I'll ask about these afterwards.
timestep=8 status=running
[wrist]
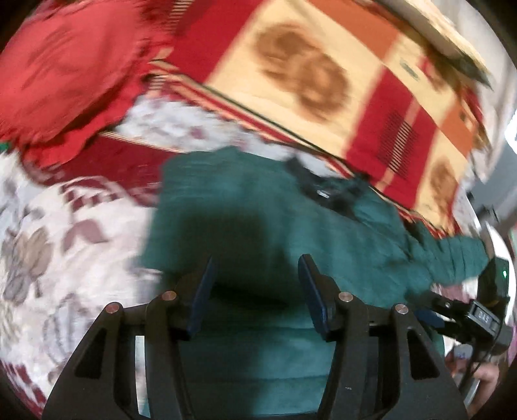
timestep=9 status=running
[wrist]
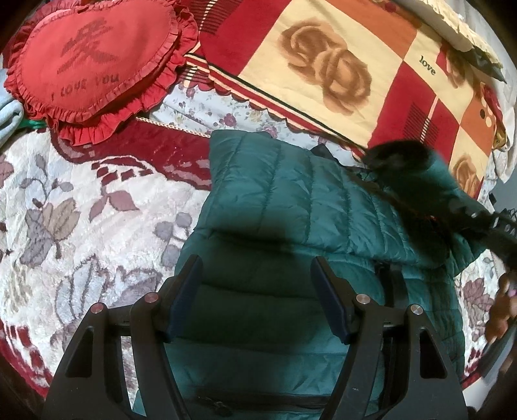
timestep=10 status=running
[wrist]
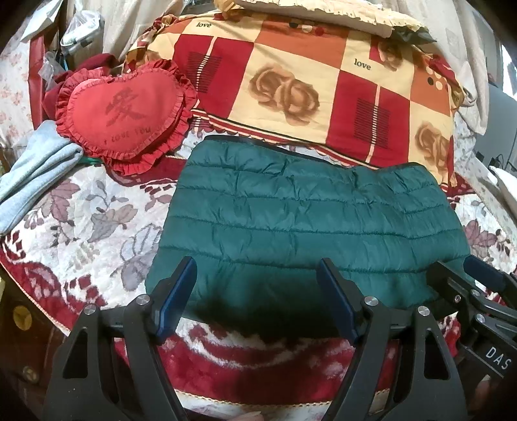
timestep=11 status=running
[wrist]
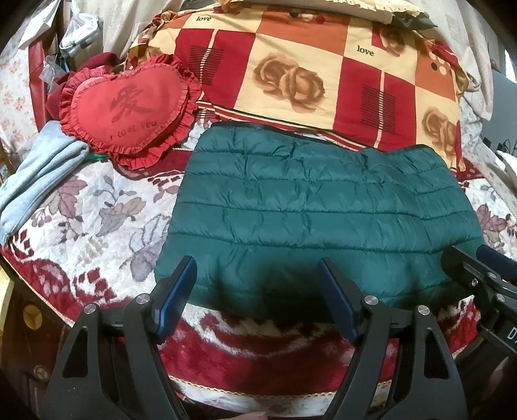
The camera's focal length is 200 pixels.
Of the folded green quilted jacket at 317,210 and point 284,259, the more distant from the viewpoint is the folded green quilted jacket at 317,210.
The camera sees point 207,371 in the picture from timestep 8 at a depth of 113 mm.
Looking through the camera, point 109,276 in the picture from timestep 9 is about 147 mm away.
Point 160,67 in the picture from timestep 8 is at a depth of 253 mm.
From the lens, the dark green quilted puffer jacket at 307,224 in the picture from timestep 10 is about 200 mm away.
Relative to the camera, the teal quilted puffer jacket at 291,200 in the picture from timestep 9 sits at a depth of 199 mm.
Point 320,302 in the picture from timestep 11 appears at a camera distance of 149 mm.
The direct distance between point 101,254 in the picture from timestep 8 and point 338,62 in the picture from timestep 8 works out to 478 mm.
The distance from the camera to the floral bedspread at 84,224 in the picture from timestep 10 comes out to 324 mm.
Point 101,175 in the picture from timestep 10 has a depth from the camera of 403 mm.
